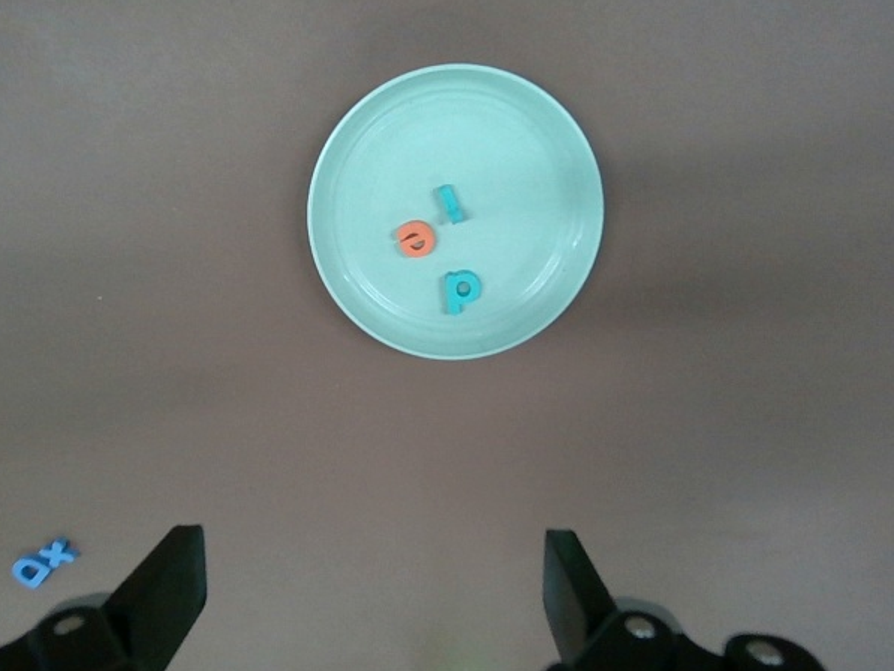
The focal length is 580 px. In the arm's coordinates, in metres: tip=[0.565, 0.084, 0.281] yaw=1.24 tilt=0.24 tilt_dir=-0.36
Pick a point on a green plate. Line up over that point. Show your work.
Green plate: pixel (370, 165)
Spot straight below the gripper: (402, 281)
Gap right in the picture ≈ -0.019 m
Gap up in the picture ≈ 0.082 m
Picture right, in the arm's axes = (cos(yaw), sin(yaw)) = (cos(1.24), sin(1.24)) = (0.325, 0.946)
Picture up, in the arm's axes = (-sin(yaw), cos(yaw)) = (-0.946, 0.325)
Move = gap right × picture right + gap up × picture up = -0.019 × (0.325, 0.946) + 0.082 × (-0.946, 0.325) = (-0.084, 0.009) m
Target = tip + move = (0.565, 0.084) + (-0.084, 0.009) = (0.481, 0.093) m
Distance to move = √((-0.084)² + 0.009²) = 0.084 m
Lined up to begin with (within 0.02 m)? 0.084 ≥ 0.02, so no
